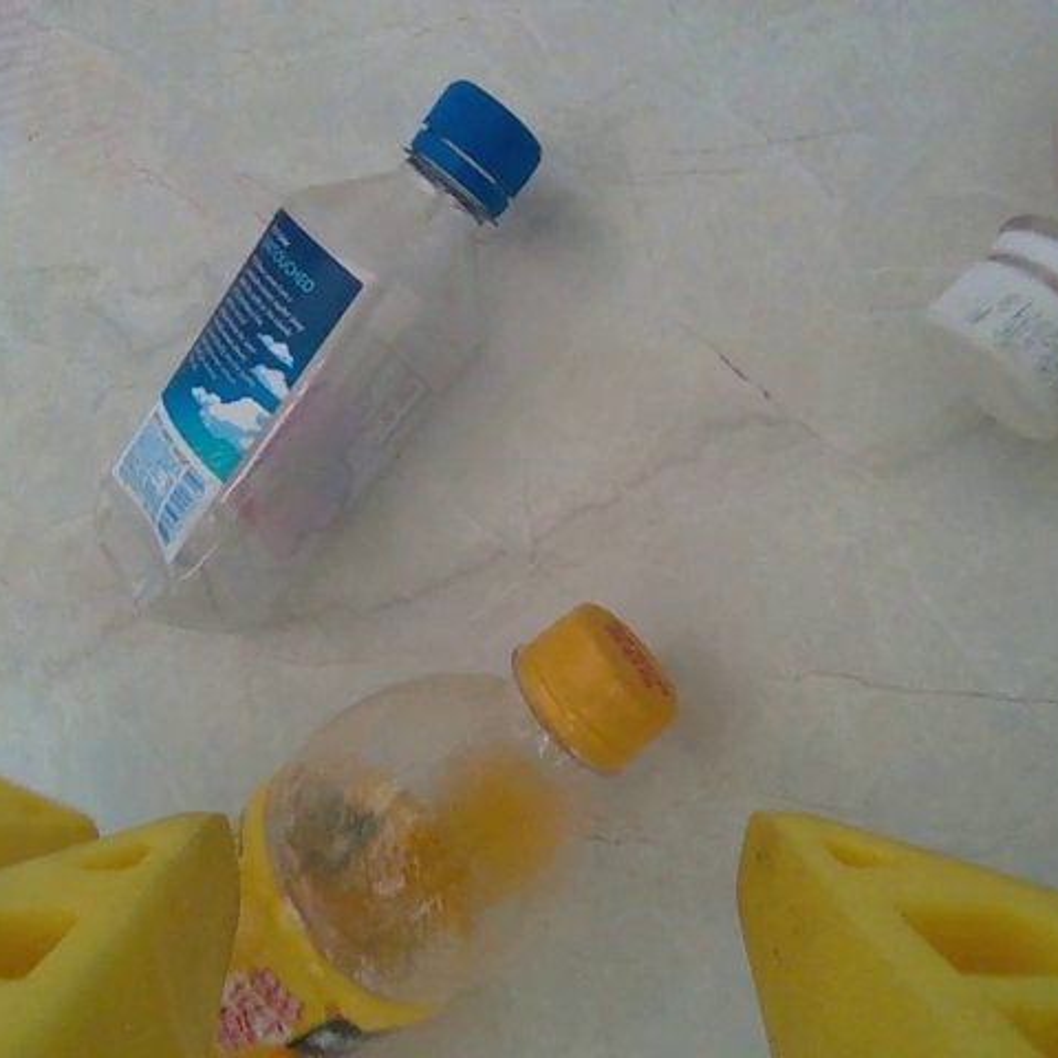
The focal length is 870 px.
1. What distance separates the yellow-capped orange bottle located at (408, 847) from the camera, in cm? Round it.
17 cm from the camera.
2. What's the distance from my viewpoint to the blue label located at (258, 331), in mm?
Its depth is about 217 mm.
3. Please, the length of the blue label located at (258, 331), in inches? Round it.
close to 3 in
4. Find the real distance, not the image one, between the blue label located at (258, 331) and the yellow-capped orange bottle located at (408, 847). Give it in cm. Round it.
I'd say 13 cm.
